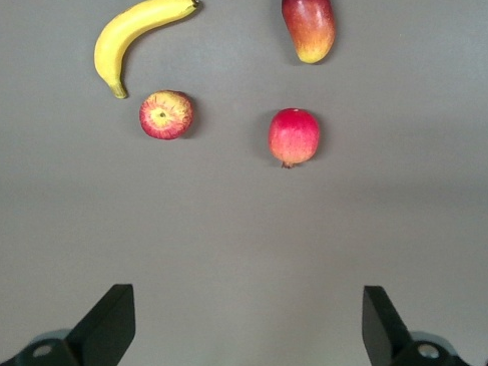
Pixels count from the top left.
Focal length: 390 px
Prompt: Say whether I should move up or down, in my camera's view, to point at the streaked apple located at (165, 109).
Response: Up, toward the streaked apple located at (165, 109).

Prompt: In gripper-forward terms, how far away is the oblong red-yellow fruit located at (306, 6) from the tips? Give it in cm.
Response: Estimated 36.5 centimetres.

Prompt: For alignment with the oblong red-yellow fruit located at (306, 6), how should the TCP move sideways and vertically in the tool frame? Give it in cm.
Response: It needs 5.3 centimetres right and 23.0 centimetres up.

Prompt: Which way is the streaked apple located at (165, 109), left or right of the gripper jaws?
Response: The streaked apple located at (165, 109)? left.

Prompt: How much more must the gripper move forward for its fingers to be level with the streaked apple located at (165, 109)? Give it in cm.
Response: About 39.2 centimetres.

